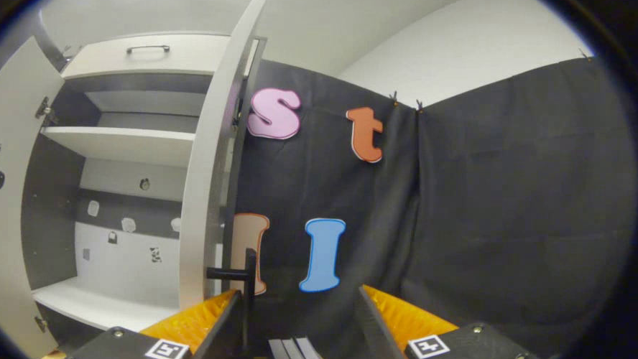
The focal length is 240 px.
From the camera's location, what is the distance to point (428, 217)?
0.86 metres

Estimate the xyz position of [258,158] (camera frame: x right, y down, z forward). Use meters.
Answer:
(-0.204, -0.083, 0.761)

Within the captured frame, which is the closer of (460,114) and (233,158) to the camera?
(233,158)

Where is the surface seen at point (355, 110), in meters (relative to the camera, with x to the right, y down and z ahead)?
(0.158, -0.335, 0.942)

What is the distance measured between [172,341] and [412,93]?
145.0cm

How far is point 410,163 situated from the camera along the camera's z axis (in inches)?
38.03

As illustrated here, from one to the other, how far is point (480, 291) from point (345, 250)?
543 mm

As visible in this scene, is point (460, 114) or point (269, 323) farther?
point (460, 114)

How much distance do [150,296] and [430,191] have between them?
112.2 cm

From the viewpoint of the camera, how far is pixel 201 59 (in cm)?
38.7

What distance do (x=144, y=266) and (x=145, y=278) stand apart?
1.70 inches

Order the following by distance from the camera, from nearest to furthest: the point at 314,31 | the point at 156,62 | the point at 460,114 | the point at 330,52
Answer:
the point at 156,62 → the point at 460,114 → the point at 314,31 → the point at 330,52

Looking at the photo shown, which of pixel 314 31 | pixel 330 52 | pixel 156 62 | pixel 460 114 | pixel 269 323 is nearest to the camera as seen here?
pixel 156 62

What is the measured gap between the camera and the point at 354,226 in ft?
2.81

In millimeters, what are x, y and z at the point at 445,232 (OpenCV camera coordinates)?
(488, 216, 769)

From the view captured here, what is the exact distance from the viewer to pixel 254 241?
0.73 meters

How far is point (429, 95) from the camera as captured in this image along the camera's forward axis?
1.08m

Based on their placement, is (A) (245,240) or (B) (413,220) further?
(B) (413,220)

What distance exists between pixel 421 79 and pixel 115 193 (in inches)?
60.93

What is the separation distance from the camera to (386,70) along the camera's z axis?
1.45m

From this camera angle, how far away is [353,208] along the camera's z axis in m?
0.86

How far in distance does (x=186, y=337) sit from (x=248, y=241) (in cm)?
69.0

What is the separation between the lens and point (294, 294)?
2.484 ft
